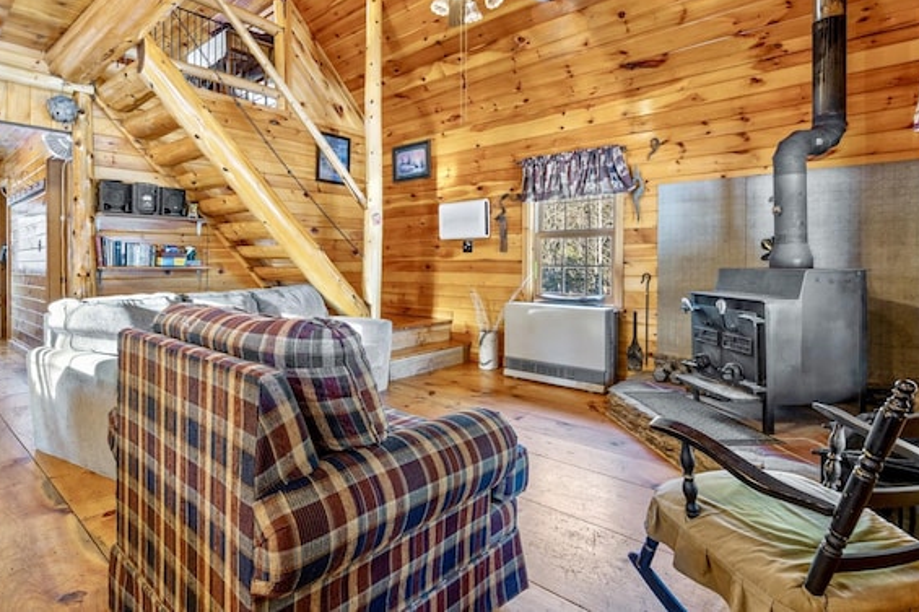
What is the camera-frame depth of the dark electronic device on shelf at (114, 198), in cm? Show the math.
Edges: (97, 196), (131, 196)
Physical span across the view ~ 29.2 cm
Apparent span = 131 - 97 = 34 px
Focal length ~ 500 px
Distance = focal length * physical span / apparent span = 500 * 29.2 / 34 = 429.4 cm
